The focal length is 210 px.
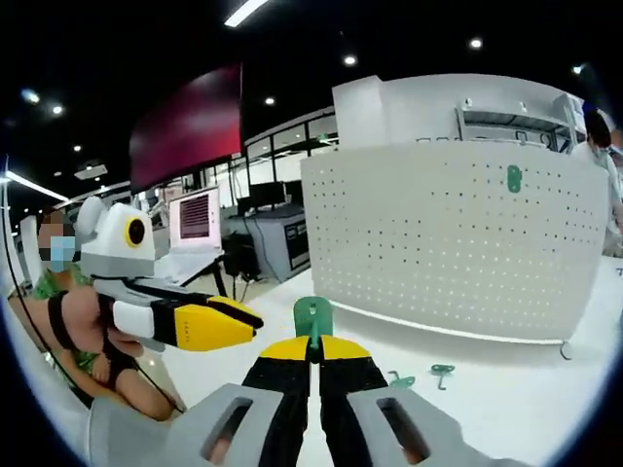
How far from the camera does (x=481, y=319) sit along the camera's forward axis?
0.285 meters

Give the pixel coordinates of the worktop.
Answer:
[506, 398]

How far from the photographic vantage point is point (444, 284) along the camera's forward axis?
0.328 metres

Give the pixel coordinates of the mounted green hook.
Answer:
(514, 178)

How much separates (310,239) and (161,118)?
74.4 cm

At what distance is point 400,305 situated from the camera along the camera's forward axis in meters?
0.401

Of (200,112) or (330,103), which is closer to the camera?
(200,112)

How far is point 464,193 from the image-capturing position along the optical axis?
0.267 meters

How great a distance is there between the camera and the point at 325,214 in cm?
46.2

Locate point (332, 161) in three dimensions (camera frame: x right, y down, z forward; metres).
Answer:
(0.037, -0.166, 0.412)

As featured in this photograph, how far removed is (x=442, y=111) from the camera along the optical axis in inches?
73.35

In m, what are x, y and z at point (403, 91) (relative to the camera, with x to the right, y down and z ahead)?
(1.209, -2.037, 2.080)

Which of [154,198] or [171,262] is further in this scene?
[154,198]

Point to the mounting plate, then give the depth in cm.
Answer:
(438, 233), 31.6 cm

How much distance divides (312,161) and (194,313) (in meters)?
0.413

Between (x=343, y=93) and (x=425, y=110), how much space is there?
1.173 metres

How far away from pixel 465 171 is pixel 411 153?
10.1cm

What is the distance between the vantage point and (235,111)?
486 millimetres

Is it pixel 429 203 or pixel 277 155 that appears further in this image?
pixel 277 155

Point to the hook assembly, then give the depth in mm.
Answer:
(312, 317), 129 mm

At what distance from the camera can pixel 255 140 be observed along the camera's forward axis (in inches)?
184.91
